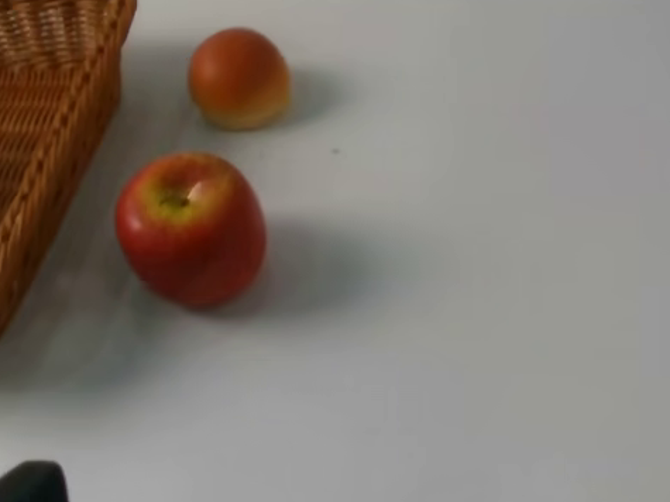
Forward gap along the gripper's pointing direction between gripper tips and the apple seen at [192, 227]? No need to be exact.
roughly 31 cm
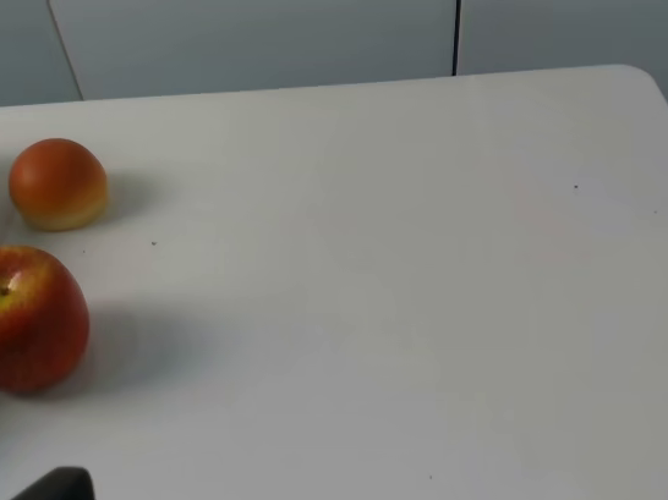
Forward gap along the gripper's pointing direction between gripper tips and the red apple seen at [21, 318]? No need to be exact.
roughly 27 cm
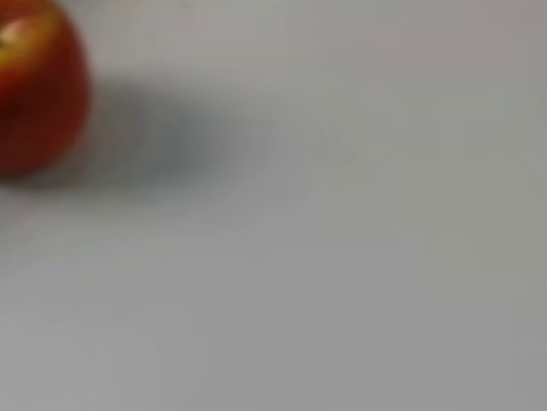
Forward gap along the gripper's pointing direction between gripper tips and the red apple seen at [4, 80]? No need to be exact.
roughly 30 cm
